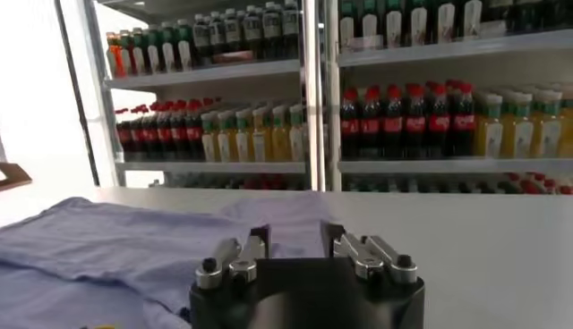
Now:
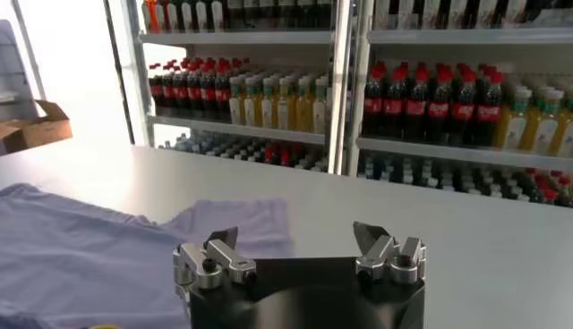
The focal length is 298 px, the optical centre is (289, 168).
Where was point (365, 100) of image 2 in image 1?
[342, 123]
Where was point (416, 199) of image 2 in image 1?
[415, 206]
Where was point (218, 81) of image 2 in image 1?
[190, 119]
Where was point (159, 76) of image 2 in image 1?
[127, 121]
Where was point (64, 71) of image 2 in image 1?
[28, 130]
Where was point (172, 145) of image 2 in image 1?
[144, 192]
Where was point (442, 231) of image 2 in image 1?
[453, 235]
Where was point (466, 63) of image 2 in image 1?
[434, 80]
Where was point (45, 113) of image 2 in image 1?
[5, 176]
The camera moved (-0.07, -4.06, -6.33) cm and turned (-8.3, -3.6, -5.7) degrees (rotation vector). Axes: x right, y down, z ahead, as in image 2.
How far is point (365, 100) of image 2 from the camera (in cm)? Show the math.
In image 1: (342, 123)
Lens distortion: small
Without the rotation = (342, 123) rotated by (8.3, 3.6, 5.7) degrees = (370, 83)
Shift in y = 83 − 100 = -17 px
Pixels from centre = 83 − 168 = -85 px
Depth = (focal length × move down − pixels from centre × move ahead) ÷ shift = (298 × (-4.06) − (-85) × (-6.33)) ÷ (-17) = (-1209.88 − 538.05) ÷ (-17) = -1747.93 ÷ (-17) = 102.8 cm
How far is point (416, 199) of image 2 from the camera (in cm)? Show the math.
In image 1: (415, 206)
Lens distortion: small
Without the rotation = (415, 206) rotated by (8.3, 3.6, 5.7) degrees = (434, 177)
Shift in y = 177 − 199 = -22 px
Pixels from centre = 177 − 168 = 9 px
Depth = (focal length × move down − pixels from centre × move ahead) ÷ shift = (298 × (-4.06) − 9 × (-6.33)) ÷ (-22) = (-1209.88 − (-56.97)) ÷ (-22) = -1152.91 ÷ (-22) = 52.4 cm
